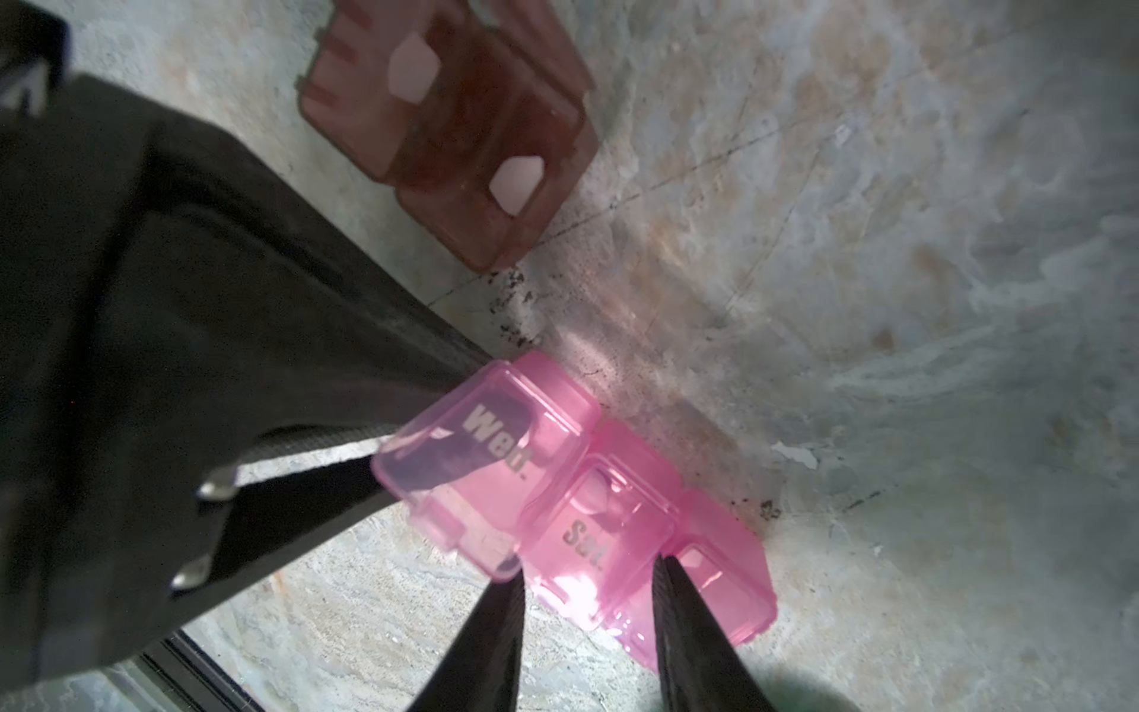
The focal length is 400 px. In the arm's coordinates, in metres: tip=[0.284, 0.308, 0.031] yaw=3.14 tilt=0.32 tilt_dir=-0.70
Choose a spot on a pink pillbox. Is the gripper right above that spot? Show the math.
Pink pillbox: pixel (617, 493)
Going straight down, the gripper lands at: (601, 506)
Offset right in the image ≈ 0.008 m
Offset up in the image ≈ 0.020 m
Image right, in the arm's axes = (cos(yaw), sin(yaw)) = (cos(3.14), sin(3.14)) = (-1.000, 0.002)
Image up, in the arm's axes = (-sin(yaw), cos(yaw)) = (-0.002, -1.000)
Move = offset right · image right + offset up · image up = 0.008 · (-1.000, 0.002) + 0.020 · (-0.002, -1.000) = (-0.008, -0.020) m
Goal = tip + move = (0.284, 0.308) + (-0.008, -0.020) = (0.276, 0.288) m
Distance to move = √((-0.008)² + (-0.020)²) = 0.022 m
Lined up (within 0.02 m)? 0.022 ≥ 0.02, so no
